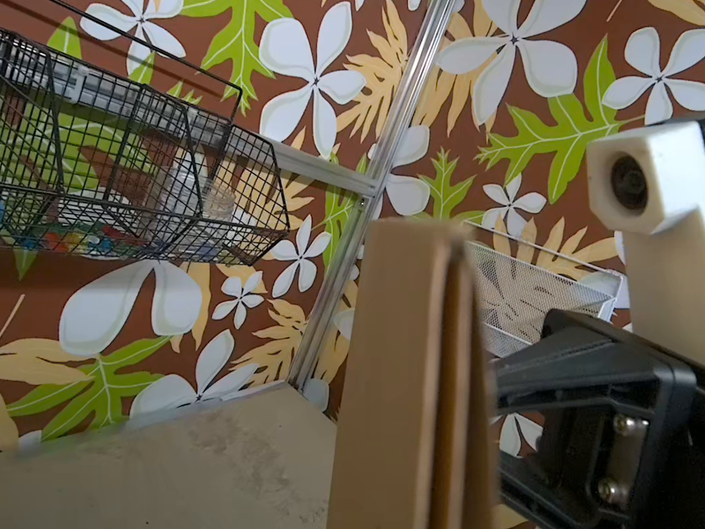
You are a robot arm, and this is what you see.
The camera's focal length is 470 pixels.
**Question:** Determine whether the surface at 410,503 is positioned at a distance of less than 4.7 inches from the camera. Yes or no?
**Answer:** Yes.

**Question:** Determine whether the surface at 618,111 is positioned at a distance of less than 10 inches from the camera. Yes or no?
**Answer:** No.

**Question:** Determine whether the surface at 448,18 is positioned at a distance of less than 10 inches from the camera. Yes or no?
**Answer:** No.

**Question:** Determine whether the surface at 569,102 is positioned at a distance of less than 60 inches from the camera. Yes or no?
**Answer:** Yes.

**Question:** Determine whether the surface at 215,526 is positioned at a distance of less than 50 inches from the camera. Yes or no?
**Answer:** Yes.

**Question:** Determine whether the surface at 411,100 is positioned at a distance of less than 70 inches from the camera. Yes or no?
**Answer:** Yes.

